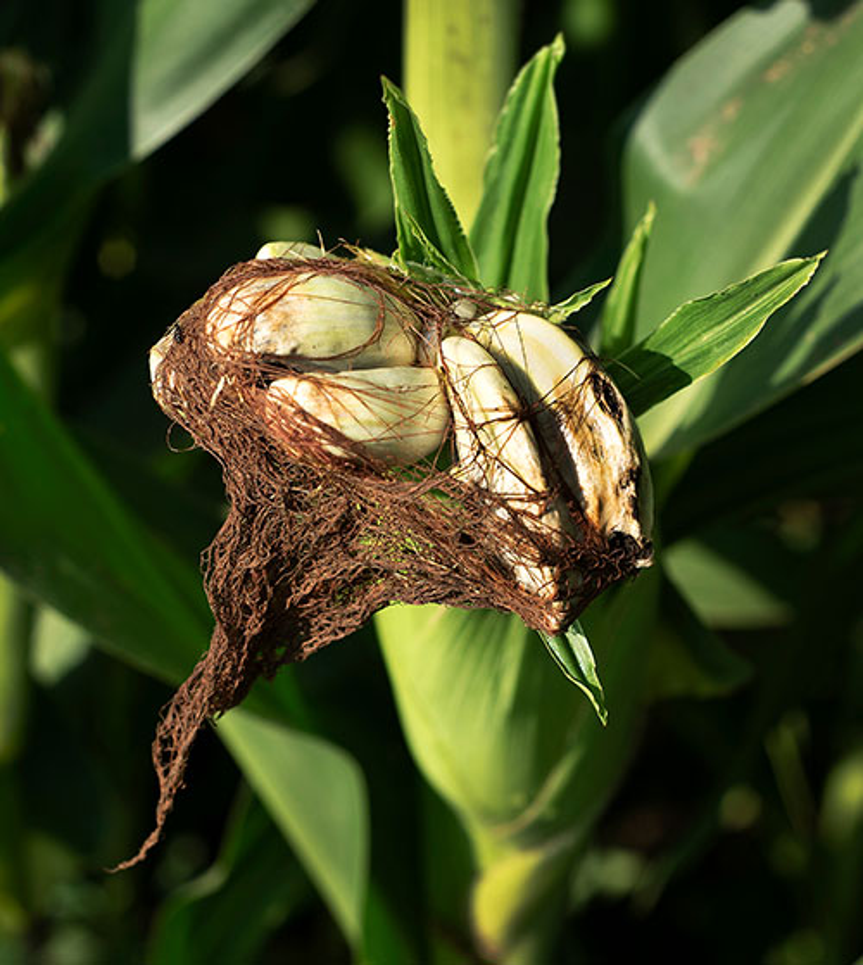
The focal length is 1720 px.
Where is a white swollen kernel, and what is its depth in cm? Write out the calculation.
Position in the image: (503, 460)
Opposite edges: (454, 335), (561, 618)
Span in pixels = sqrt((561 - 454)**2 + (618 - 335)**2) = 303 px
Actual span ~ 5.6 cm
Distance from the camera = focal length * actual span / span in pixels = 1720 * 5.6 / 303 = 31.8 cm
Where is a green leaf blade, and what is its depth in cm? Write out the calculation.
Position in the image: (520, 182)
Opposite edges: (510, 289), (544, 47)
Span in pixels = sqrt((544 - 510)**2 + (289 - 47)**2) = 244 px
Actual span ~ 5.7 cm
Distance from the camera = focal length * actual span / span in pixels = 1720 * 5.7 / 244 = 40.2 cm
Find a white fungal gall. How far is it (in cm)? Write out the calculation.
Position in the image: (314, 321)
Opposite edges: (213, 309), (415, 335)
Span in pixels = sqrt((415 - 213)**2 + (335 - 309)**2) = 204 px
Actual span ~ 3.8 cm
Distance from the camera = focal length * actual span / span in pixels = 1720 * 3.8 / 204 = 32.0 cm
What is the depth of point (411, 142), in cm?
36.2
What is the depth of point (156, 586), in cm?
49.2
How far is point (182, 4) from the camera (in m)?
0.543
